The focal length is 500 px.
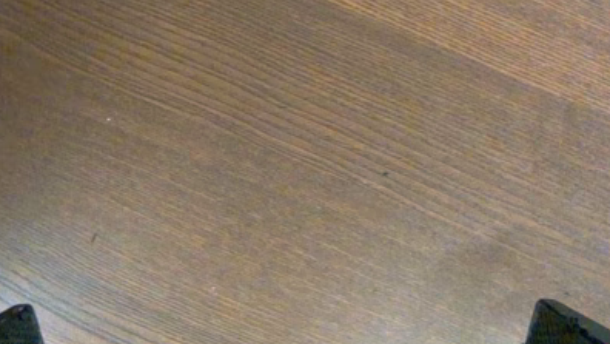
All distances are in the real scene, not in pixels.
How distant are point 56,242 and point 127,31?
15.2cm

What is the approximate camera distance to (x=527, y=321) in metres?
0.342

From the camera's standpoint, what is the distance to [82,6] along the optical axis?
13.00 inches

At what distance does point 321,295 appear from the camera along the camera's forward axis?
0.341 m

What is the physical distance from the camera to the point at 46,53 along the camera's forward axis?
33.2cm

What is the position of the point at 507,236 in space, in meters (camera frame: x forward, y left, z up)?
(0.339, -0.135, -0.043)

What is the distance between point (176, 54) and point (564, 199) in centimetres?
27.7

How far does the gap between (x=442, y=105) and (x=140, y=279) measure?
0.770 ft

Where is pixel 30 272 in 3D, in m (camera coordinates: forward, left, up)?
(0.339, 0.189, -0.069)

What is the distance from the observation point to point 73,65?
0.332 meters

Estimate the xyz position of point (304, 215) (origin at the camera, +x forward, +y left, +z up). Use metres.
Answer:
(0.338, 0.001, -0.029)

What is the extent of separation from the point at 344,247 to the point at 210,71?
0.486 ft

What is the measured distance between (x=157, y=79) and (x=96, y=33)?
0.174ft

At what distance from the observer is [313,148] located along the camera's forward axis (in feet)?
1.101

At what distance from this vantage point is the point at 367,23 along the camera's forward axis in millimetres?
331

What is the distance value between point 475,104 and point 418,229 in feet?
0.300

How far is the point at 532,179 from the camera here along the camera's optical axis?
33.7 cm

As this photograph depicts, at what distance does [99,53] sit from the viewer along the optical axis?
1.088 feet
